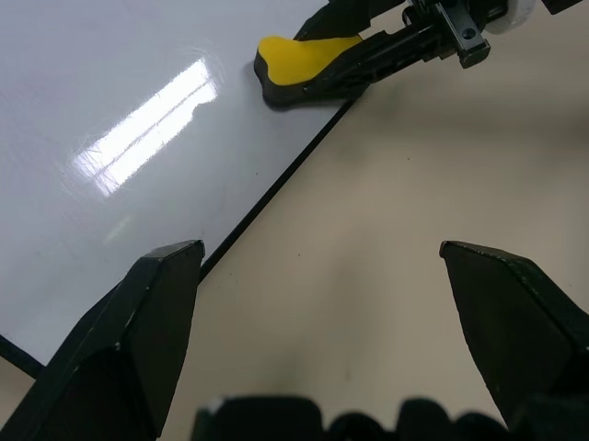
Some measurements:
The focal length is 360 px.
[request] Find the distance between pixel (x=435, y=39) and the camera.
[reply] around 182 millimetres
[request] For this image, determine the depth of pixel (x=17, y=249).
[reply] around 134 millimetres
[request] Pixel (x=157, y=197) to pixel (x=488, y=252), how far?
[reply] around 136 millimetres
[request] Tell me the distance from the viewpoint to pixel (x=157, y=197).
[reply] around 165 millimetres
